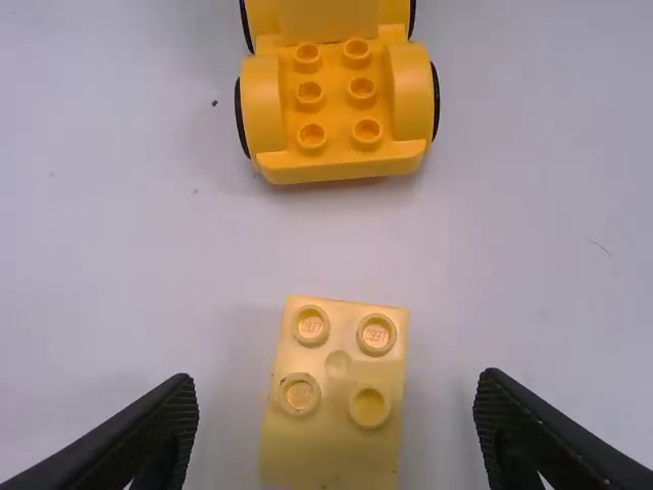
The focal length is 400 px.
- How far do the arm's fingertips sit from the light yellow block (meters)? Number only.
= 0.003
